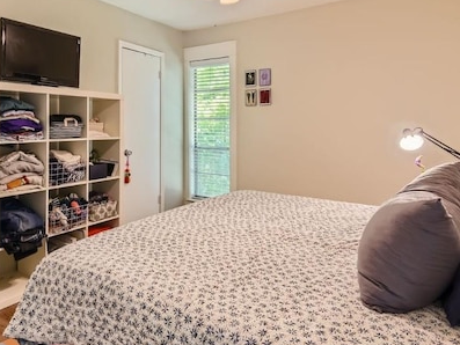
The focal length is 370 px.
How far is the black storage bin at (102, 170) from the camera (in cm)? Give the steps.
Opposite edges: (88, 167), (115, 167)
Actual span ≈ 23.9 cm
Apparent span = 115 - 88 = 27 px
Distance = focal length × actual span / apparent span = 370 × 23.9 / 27 = 327.5 cm
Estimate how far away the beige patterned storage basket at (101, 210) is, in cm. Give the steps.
Opposite edges: (88, 208), (118, 208)
Actual span ≈ 26.1 cm
Apparent span = 118 - 88 = 30 px
Distance = focal length × actual span / apparent span = 370 × 26.1 / 30 = 321.9 cm
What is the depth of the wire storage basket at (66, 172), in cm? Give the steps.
Opposite edges: (48, 171), (85, 171)
Actual span ≈ 29.1 cm
Apparent span = 85 - 48 = 37 px
Distance = focal length × actual span / apparent span = 370 × 29.1 / 37 = 291.0 cm
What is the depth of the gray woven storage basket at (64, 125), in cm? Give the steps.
Opposite edges: (49, 126), (84, 126)
Actual span ≈ 27.8 cm
Apparent span = 84 - 49 = 35 px
Distance = focal length × actual span / apparent span = 370 × 27.8 / 35 = 293.9 cm
